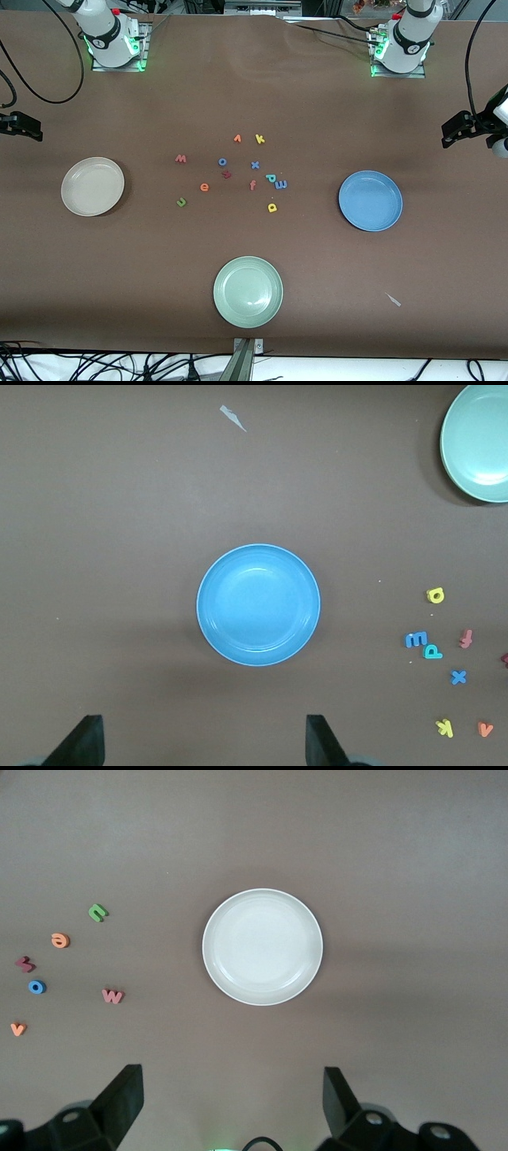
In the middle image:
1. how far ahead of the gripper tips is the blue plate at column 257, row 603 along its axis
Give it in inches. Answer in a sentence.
In the gripper's forward direction, the gap from the tips to the blue plate at column 257, row 603 measures 15.8 in.
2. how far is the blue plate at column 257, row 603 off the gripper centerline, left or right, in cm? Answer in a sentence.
For the fingers to line up with the blue plate at column 257, row 603, the hand should shift 5.9 cm right.
